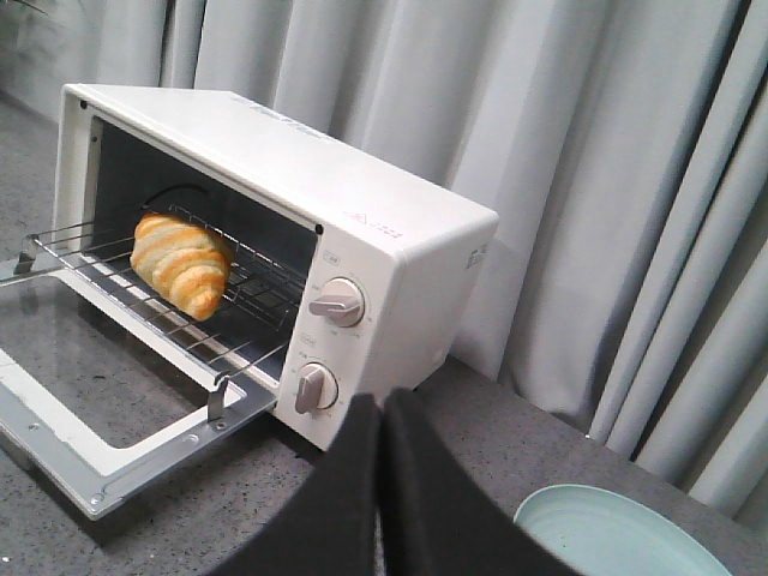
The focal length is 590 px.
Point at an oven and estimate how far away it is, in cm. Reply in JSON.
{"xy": [358, 255], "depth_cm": 41.3}
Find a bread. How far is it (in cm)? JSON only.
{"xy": [183, 258], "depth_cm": 49.1}
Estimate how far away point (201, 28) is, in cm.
83.3
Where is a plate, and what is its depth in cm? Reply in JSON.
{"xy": [598, 531], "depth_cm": 50.8}
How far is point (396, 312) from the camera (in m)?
0.43
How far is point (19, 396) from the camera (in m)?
0.41
